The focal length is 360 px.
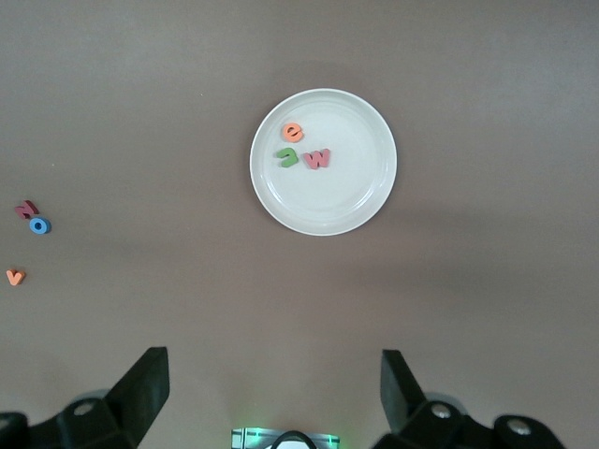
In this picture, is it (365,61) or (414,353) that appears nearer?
(365,61)

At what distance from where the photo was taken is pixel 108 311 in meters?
0.584

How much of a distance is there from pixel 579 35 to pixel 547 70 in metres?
0.052

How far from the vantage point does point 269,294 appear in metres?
0.571

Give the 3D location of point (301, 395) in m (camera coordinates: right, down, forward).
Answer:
(0.000, 0.294, 0.625)

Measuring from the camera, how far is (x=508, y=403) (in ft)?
2.037

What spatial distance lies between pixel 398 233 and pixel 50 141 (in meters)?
0.517

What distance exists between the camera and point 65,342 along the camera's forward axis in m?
0.601

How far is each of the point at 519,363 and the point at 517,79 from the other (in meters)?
0.448

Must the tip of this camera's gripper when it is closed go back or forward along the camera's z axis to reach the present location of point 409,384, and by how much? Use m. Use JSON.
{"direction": "back", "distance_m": 0.046}

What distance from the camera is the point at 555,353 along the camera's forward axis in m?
0.591

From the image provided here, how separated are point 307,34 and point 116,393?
467mm

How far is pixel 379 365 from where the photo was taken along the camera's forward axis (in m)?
0.604

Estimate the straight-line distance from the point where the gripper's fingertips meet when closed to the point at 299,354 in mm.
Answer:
465

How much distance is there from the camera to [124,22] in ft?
1.519

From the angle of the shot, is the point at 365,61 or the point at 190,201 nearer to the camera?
the point at 365,61

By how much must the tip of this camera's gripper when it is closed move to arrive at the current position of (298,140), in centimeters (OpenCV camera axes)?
(0.6, -17.6, 33.2)

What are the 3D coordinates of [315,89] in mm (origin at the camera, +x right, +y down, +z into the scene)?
(19, -183, 484)

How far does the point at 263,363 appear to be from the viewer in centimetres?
60.8

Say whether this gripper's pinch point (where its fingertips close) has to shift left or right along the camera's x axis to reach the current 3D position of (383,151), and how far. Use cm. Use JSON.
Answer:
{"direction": "right", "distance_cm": 12.2}

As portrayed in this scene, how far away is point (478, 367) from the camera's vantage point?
60.2 centimetres

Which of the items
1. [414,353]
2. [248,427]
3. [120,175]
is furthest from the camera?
[248,427]

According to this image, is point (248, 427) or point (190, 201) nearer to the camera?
point (190, 201)

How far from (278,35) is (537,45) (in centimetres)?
33.7

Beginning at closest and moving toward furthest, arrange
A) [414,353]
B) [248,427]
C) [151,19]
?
[151,19] < [414,353] < [248,427]

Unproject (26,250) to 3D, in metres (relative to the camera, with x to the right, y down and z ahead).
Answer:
(-0.425, 0.038, 0.554)

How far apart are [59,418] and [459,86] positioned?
0.528 metres
